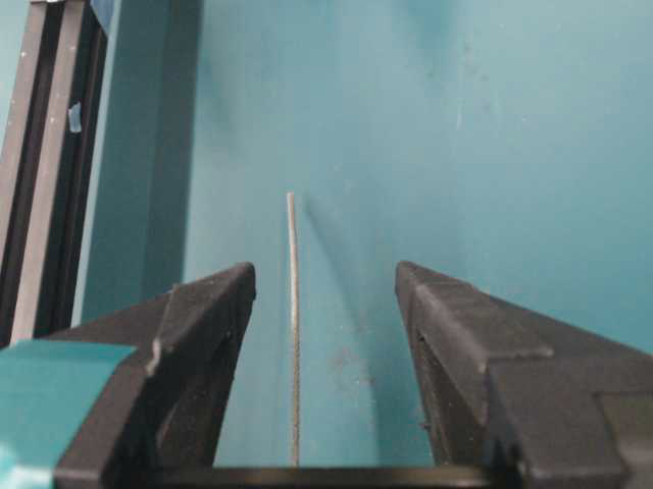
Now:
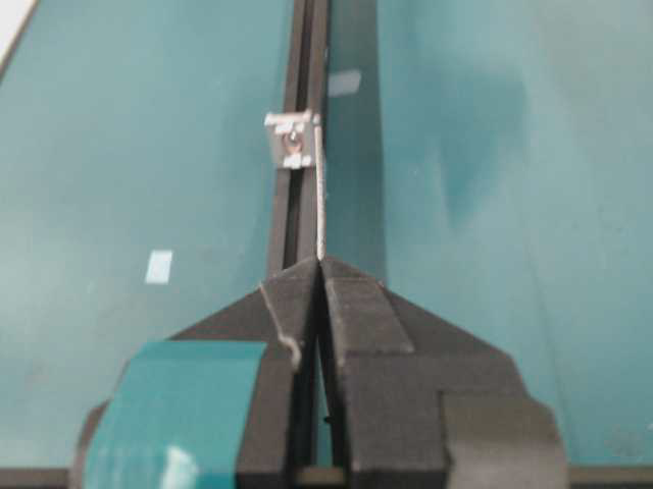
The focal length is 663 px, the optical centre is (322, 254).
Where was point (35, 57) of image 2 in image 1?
out of view
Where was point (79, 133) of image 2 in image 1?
out of view
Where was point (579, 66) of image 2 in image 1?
out of view
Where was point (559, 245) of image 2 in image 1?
[402, 82]
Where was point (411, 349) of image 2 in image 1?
on the gripper
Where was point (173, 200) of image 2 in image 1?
out of view
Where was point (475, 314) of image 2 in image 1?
[286, 176]
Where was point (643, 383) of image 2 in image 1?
[470, 262]
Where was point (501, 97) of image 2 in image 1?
out of view
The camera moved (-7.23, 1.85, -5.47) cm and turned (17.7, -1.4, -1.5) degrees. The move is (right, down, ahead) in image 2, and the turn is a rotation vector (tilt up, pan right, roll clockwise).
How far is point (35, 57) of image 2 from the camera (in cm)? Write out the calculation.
Same point in image 1: out of view, so can't triangulate
Depth by eye ≈ 42.9 cm
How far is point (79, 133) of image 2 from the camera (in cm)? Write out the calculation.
Same point in image 1: out of view, so can't triangulate
Depth by eye ≈ 37.7 cm
